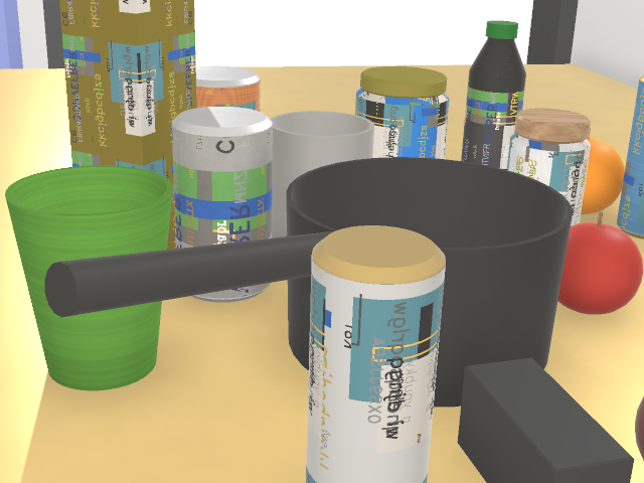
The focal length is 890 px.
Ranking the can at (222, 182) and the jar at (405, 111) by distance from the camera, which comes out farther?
the jar
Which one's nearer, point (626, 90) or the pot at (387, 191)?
the pot at (387, 191)
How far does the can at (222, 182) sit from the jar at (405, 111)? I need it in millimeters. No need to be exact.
~287 mm
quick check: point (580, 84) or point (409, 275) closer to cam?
point (409, 275)
